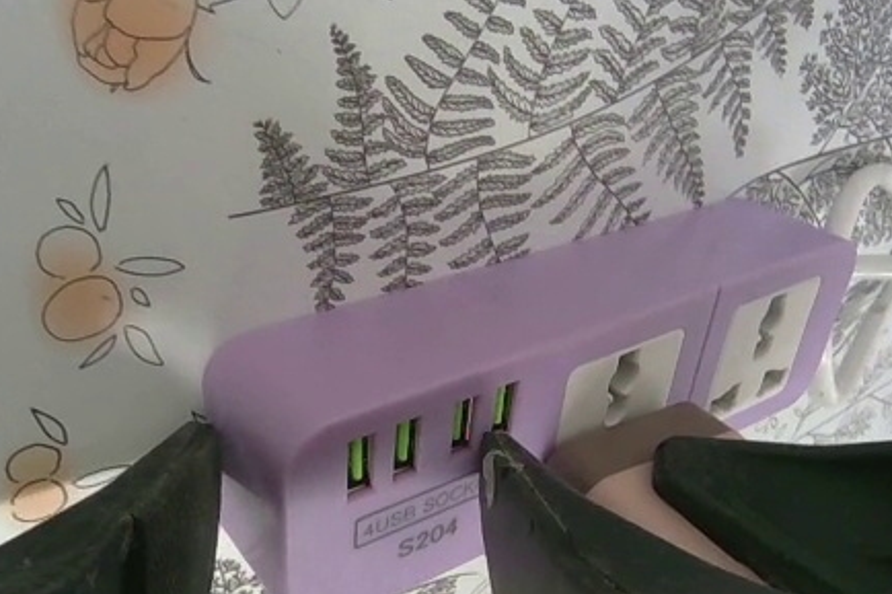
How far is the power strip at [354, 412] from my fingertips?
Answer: 0.023 metres
